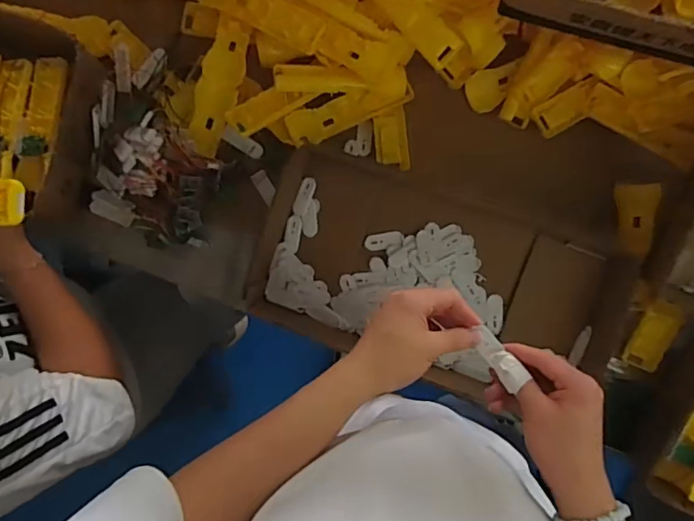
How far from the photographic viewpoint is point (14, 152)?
64.4 cm

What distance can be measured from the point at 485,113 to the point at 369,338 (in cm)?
38.9

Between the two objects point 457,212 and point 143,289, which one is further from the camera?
point 143,289

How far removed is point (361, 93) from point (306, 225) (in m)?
0.179

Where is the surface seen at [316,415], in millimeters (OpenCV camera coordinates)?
(-25, 127, 438)

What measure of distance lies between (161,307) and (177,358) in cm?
9.2

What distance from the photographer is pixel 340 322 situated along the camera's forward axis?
0.681 m

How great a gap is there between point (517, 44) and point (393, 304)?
442 mm

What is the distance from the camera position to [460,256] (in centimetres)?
67.8

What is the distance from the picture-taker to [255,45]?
0.683 m

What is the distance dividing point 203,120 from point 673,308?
0.620m

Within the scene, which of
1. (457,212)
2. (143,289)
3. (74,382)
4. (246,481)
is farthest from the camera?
(143,289)

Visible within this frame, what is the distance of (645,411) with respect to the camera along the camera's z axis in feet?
2.127

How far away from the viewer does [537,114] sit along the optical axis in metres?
0.671

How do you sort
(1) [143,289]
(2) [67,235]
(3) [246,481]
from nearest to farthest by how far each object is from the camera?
(3) [246,481] < (2) [67,235] < (1) [143,289]

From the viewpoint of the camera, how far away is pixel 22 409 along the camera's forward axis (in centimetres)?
51.4

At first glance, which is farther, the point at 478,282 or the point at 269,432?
the point at 478,282

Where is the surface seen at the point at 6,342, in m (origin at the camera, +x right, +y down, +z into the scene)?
(-0.371, 0.090, 0.582)

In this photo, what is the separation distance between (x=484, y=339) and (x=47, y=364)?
48.8 centimetres

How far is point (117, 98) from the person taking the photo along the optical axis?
0.693 metres

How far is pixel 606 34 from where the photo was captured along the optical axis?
1.708ft

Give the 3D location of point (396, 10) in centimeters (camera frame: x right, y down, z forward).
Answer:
(5.8, -29.1, 62.2)

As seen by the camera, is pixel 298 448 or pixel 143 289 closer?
pixel 298 448
